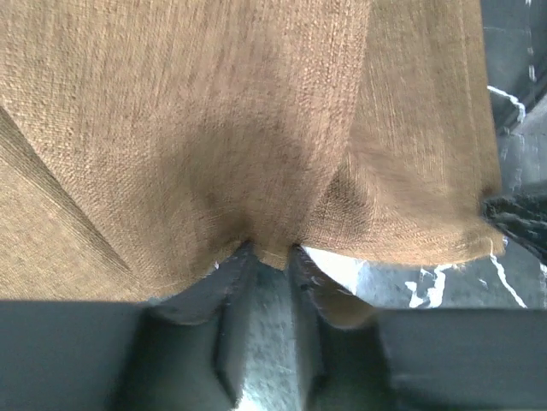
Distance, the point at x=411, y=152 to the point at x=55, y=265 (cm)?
~16.4 cm
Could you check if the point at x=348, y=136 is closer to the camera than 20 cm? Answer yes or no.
yes
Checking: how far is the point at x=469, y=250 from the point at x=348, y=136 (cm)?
~7.9 cm
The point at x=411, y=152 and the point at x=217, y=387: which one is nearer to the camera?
the point at x=217, y=387
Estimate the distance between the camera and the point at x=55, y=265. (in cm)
~14.6 cm
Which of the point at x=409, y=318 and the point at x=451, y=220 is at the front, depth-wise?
the point at x=409, y=318
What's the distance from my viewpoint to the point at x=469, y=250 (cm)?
~15.3 cm
